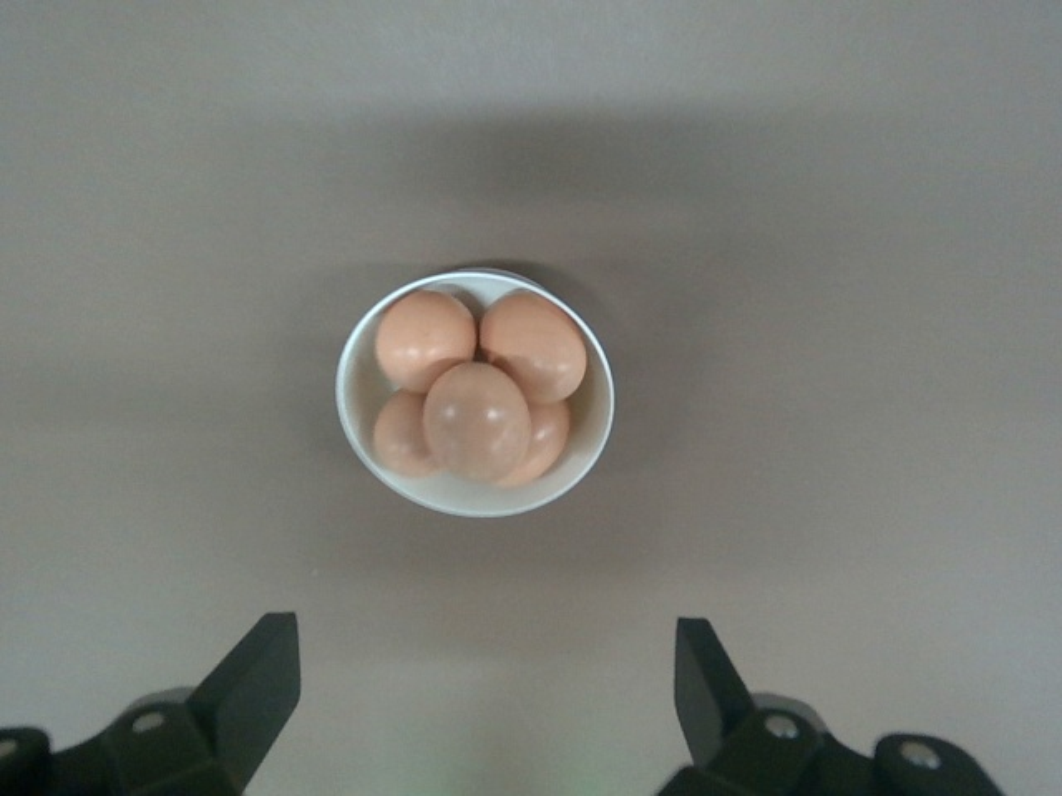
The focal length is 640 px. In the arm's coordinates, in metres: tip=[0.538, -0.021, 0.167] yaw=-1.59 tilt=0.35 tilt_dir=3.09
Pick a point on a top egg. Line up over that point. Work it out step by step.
Top egg: at (477, 420)
Spot straight below the gripper: (507, 432)
Offset right in the picture ≈ -0.012 m
Offset up in the picture ≈ 0.006 m
Picture right, in the arm's axes = (cos(yaw), sin(yaw)) = (cos(-1.59), sin(-1.59)) = (-0.019, -1.000)
Picture up, in the arm's axes = (-sin(yaw), cos(yaw)) = (1.000, -0.019)
Move = offset right × picture right + offset up × picture up = -0.012 × (-0.019, -1.000) + 0.006 × (1.000, -0.019) = (0.006, 0.012) m
New position = tip + move = (0.538, -0.021) + (0.006, 0.012) = (0.544, -0.009) m
Length of the move = √(0.006² + 0.012²) = 0.013 m
Lined up before moving (within 0.02 m)? 0.013 < 0.02, so yes
